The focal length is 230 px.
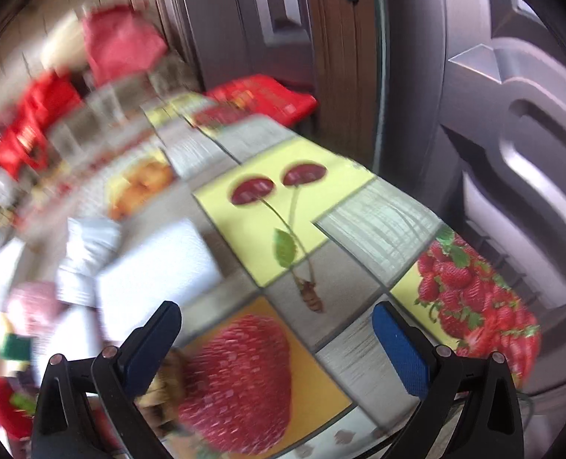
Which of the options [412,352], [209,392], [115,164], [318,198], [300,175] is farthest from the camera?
[115,164]

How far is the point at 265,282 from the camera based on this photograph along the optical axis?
13.2 cm

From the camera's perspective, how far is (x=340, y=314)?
0.114 m

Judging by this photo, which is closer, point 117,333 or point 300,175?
point 117,333

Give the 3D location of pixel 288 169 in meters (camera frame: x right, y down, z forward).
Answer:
(0.005, -0.054, 0.198)

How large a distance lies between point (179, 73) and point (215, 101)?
1.155ft

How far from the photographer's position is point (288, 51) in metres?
0.486

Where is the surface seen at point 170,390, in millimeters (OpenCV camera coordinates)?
(-58, 83, 85)

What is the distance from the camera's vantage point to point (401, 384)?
0.274 ft

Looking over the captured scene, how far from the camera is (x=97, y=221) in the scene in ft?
0.500

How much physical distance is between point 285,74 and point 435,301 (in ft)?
2.226

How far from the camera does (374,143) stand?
12.00 inches

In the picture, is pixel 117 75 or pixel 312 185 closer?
pixel 312 185

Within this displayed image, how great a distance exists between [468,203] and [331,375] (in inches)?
15.99

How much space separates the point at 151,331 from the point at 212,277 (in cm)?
5.5

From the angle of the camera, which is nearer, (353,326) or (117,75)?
(353,326)

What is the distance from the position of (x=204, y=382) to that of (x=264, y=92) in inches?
26.82

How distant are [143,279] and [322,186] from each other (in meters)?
0.143

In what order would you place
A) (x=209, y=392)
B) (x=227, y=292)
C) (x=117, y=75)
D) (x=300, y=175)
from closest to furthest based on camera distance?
(x=209, y=392)
(x=227, y=292)
(x=300, y=175)
(x=117, y=75)

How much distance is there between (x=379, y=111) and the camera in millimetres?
267

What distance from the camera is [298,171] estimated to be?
0.631 feet

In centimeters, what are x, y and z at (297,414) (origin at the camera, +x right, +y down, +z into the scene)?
(0.8, 9.0, 8.4)

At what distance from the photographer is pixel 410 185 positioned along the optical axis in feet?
1.361
